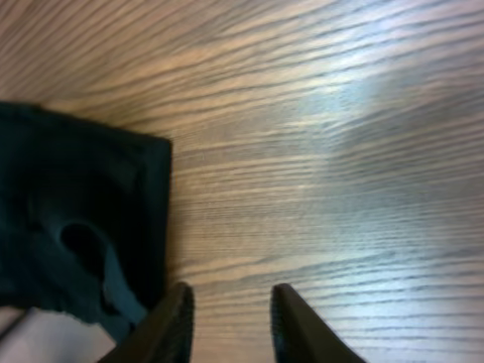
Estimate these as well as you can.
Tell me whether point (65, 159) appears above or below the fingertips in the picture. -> above
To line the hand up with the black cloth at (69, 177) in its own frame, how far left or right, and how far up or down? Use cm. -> 14.0 to the left and 4.3 down
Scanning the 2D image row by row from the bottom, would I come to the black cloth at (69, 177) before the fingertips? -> no
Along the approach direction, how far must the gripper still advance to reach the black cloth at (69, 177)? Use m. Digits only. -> 0.182
